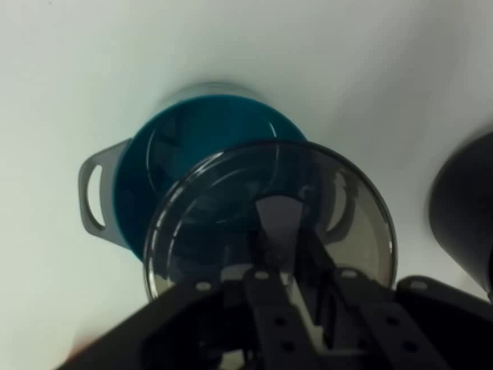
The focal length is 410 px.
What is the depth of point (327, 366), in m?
0.091
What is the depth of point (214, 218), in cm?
18.1
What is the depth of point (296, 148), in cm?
17.9
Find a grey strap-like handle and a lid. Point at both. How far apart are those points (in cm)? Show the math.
Grey strap-like handle: at (104, 160), depth: about 21.5 cm
Lid: at (270, 190), depth: about 18.3 cm
Offset in the image plane: about 8.3 cm
Depth offset = 21.5 - 18.3 = 3.2 cm
Total distance = sqrt(offset in the image plane^2 + depth offset^2) = sqrt(8.3^2 + 3.2^2) = 8.9 cm
